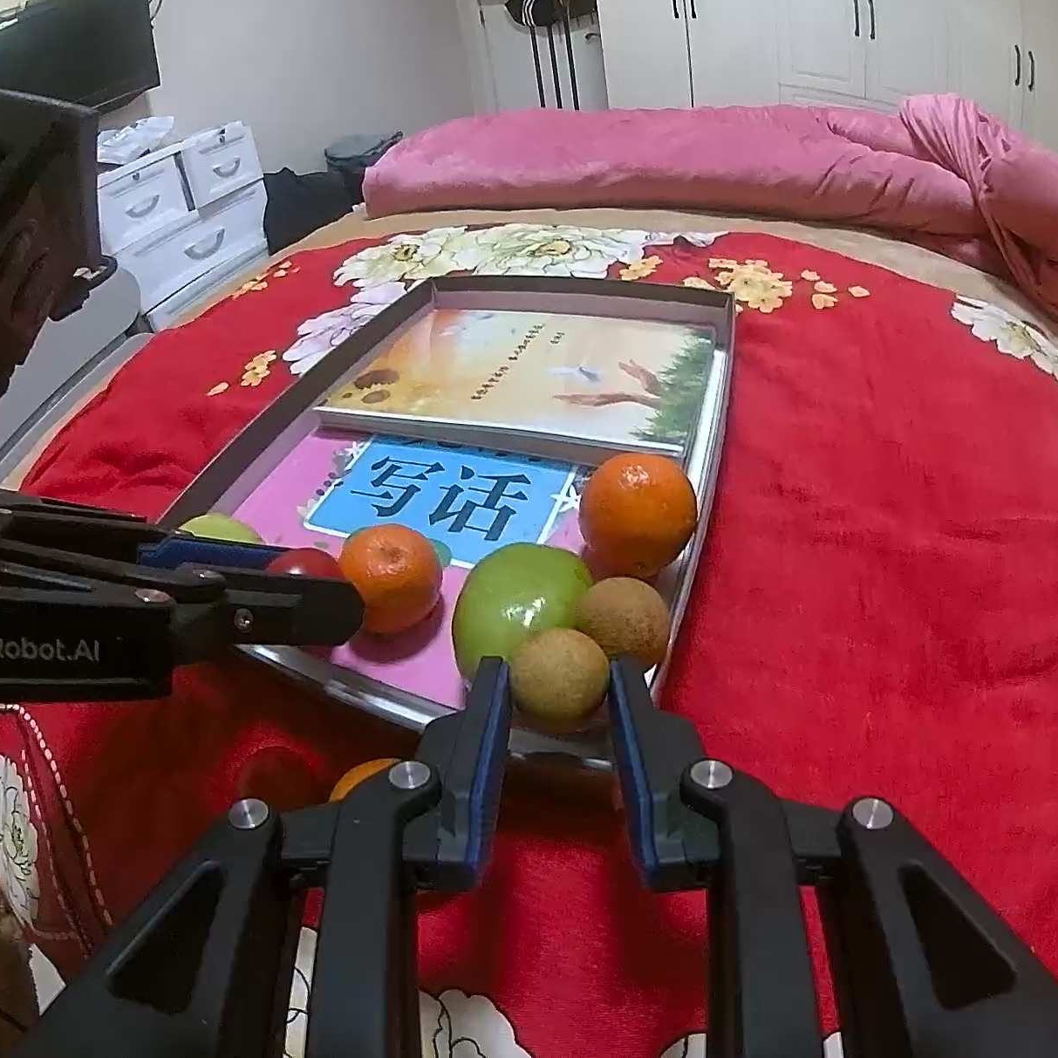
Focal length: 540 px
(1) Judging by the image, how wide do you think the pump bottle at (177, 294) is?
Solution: I can't find the pump bottle in this picture.
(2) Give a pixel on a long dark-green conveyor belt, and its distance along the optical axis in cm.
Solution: This photo doesn't show any long dark-green conveyor belt.
